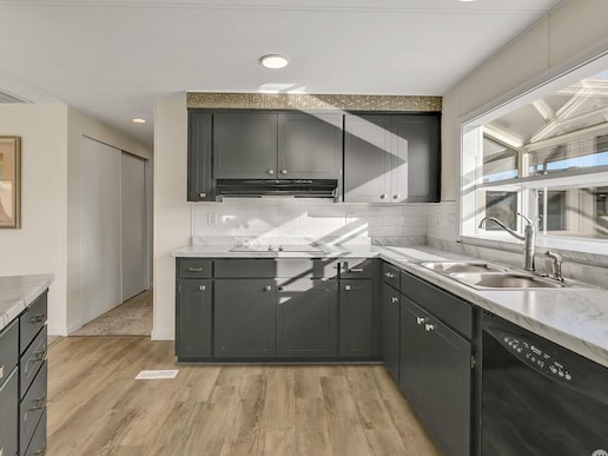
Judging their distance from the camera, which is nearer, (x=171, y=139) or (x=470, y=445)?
(x=470, y=445)

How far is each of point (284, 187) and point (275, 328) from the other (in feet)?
4.02

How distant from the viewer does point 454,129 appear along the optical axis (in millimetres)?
3087

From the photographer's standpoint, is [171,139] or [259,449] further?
[171,139]

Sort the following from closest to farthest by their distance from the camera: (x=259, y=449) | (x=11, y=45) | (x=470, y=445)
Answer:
(x=470, y=445), (x=259, y=449), (x=11, y=45)

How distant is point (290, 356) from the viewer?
9.78 ft

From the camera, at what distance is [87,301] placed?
4.02 meters

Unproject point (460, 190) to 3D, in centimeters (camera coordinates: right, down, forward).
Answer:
(127, -31, 297)

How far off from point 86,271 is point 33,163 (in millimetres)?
1231

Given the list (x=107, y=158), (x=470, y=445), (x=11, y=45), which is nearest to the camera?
(x=470, y=445)

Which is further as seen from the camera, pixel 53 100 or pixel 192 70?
pixel 53 100

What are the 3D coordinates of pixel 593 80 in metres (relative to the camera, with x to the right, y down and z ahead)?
(1.49, -0.76, 1.89)

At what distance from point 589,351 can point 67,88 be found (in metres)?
3.82

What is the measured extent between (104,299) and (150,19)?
11.5ft

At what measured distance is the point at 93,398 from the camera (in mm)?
2438

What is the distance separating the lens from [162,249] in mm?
3485

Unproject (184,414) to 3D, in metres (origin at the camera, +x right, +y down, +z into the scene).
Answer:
(-0.75, 1.16, 2.27)

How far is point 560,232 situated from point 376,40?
64.1 inches

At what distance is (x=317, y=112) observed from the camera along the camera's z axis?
3.29 meters

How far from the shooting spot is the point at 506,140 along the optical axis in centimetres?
266

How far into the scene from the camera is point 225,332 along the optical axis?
297cm

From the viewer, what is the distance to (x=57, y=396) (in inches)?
96.7

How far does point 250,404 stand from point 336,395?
23.2 inches
